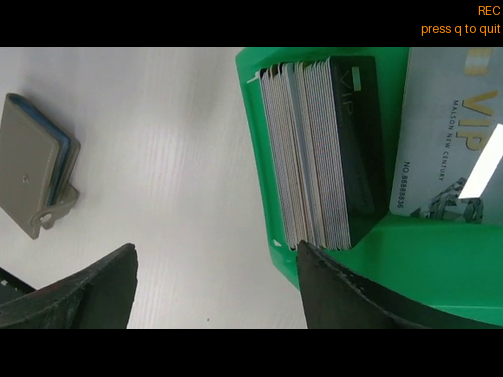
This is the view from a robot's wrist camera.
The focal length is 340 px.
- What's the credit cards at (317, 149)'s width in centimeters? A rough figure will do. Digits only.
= 6
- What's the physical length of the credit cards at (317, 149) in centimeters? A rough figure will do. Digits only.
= 8
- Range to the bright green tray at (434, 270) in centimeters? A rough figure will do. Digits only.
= 15
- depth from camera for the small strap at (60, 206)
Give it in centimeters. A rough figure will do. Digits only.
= 29
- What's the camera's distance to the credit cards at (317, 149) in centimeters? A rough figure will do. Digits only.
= 15
